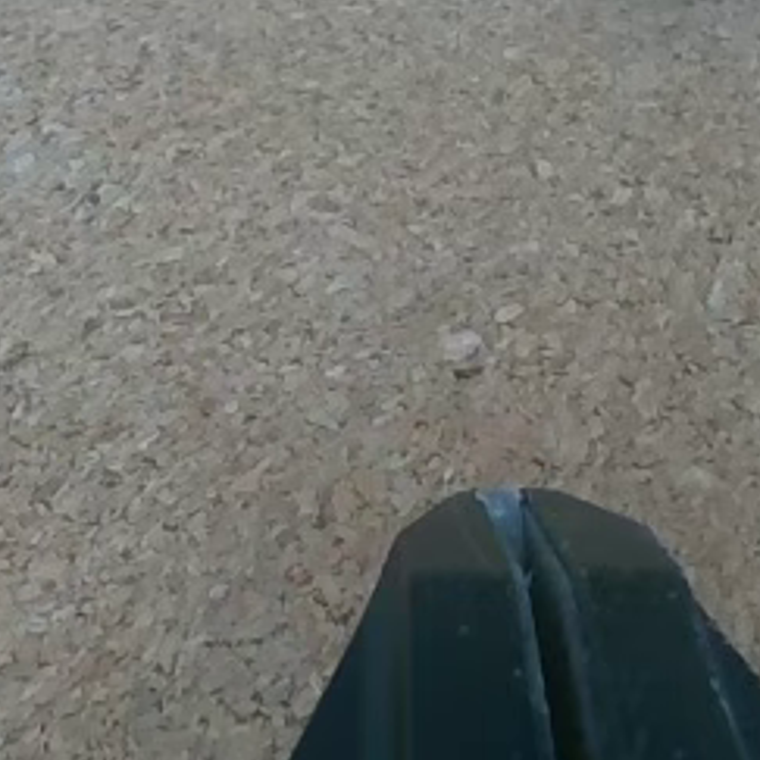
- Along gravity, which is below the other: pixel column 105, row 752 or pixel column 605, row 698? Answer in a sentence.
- Pixel column 105, row 752 is lower.
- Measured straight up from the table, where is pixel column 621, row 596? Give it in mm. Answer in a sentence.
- Its height is 21 mm.
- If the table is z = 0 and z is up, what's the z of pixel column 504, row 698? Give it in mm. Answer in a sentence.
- It's 25 mm up.
